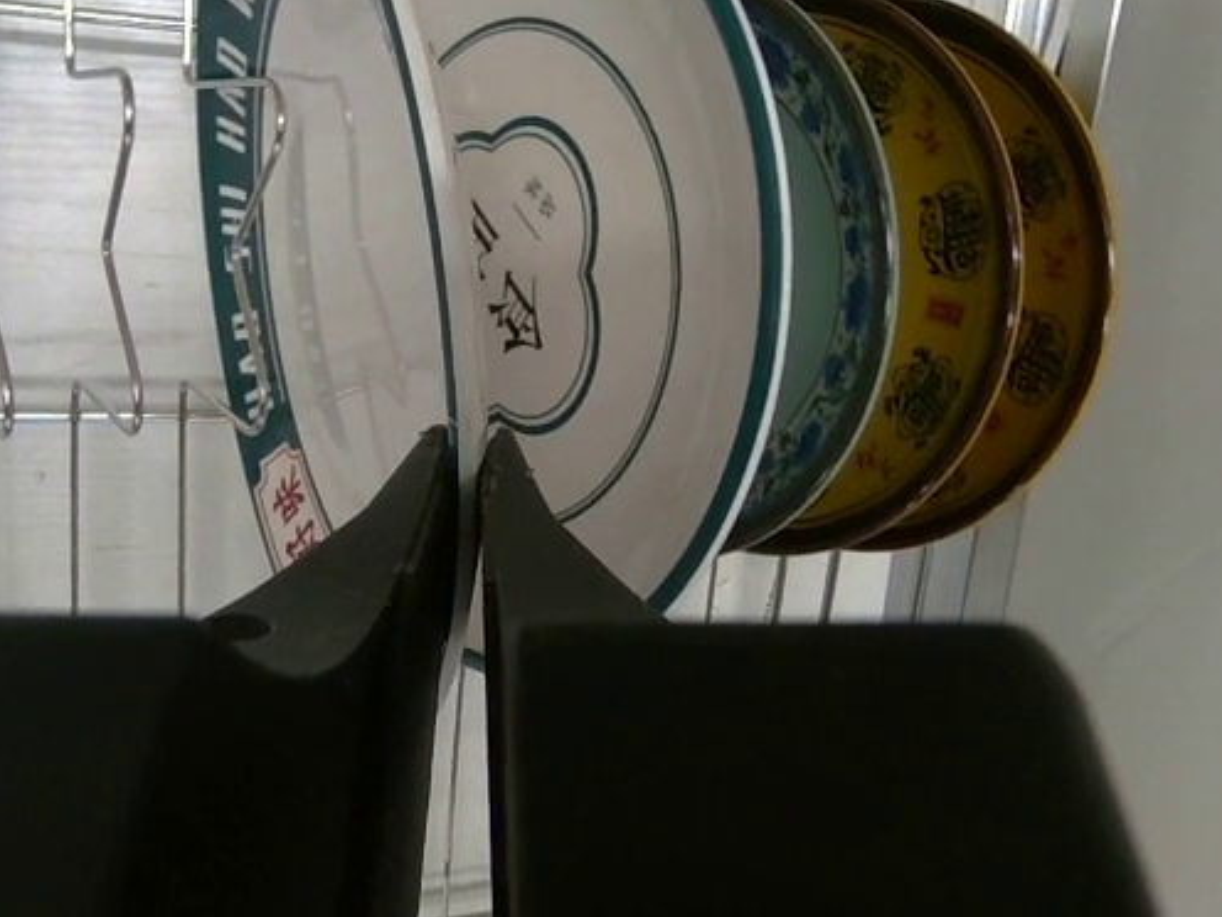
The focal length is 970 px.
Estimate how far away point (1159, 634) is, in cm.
38.8
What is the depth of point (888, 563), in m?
0.40
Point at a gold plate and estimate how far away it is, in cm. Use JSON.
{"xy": [949, 168], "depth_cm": 22.3}
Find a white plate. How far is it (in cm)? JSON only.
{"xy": [604, 94], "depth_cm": 19.2}
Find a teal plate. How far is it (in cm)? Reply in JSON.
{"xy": [841, 193], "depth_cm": 21.1}
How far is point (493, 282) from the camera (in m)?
0.23
